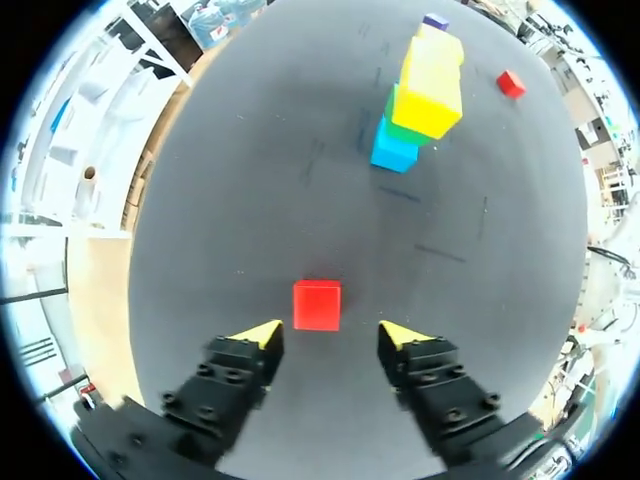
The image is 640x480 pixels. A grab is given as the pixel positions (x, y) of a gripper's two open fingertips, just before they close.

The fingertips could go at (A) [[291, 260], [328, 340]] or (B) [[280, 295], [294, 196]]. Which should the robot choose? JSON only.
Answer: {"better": "A", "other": "slips"}

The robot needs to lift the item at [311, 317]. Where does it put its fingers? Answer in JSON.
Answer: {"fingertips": [[284, 299], [353, 301]]}

